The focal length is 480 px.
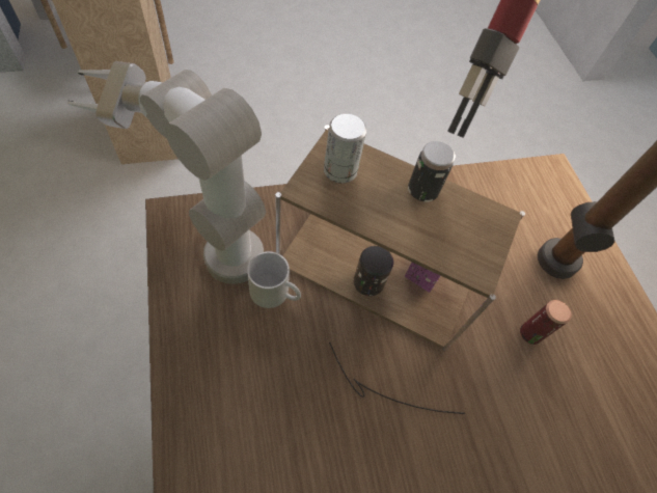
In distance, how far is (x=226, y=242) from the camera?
934 millimetres

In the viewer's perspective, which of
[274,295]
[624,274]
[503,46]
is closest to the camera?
[503,46]

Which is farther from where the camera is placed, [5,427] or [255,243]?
[5,427]

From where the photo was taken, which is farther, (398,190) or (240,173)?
(398,190)

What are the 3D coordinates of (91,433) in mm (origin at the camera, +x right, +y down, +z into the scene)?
(-752, 594, 1528)

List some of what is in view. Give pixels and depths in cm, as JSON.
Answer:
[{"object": "can", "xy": [545, 322], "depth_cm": 100.4}]

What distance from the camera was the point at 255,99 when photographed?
2353mm

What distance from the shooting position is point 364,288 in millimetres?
1072

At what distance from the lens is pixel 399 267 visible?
1.151 metres

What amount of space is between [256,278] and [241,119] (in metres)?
0.448

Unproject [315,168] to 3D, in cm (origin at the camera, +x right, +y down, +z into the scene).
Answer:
(-2.6, -15.2, 93.8)

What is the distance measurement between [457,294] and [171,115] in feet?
2.396

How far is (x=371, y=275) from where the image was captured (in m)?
1.017

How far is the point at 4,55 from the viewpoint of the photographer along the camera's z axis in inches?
87.29

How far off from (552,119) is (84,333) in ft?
7.746

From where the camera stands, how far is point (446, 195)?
934mm

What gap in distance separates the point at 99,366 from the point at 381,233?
4.062 feet

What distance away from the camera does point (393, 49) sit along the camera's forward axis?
2.646 metres
